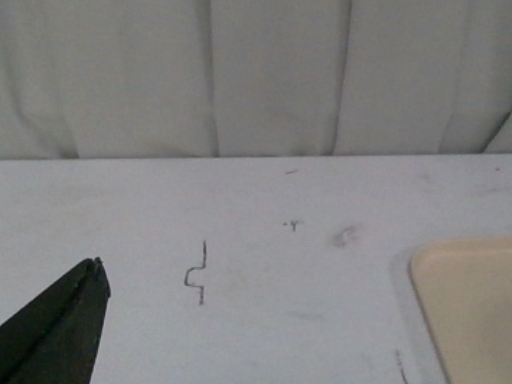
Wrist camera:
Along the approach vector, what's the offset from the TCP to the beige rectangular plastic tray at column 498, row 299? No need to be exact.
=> 24 centimeters
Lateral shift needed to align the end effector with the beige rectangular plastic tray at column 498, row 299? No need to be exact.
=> right 16 centimeters
